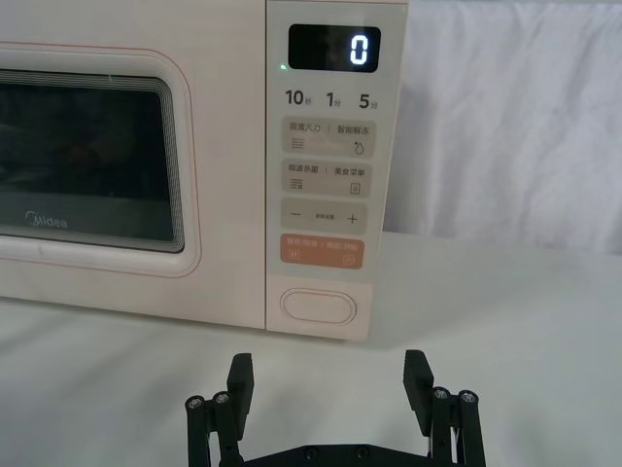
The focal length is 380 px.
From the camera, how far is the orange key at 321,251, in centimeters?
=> ~27.1 cm
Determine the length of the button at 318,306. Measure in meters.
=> ~0.057 m
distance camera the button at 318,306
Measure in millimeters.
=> ~290 mm
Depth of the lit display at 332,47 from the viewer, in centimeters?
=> ~22.0 cm
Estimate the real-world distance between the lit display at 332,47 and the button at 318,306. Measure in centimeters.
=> ~17.7 cm
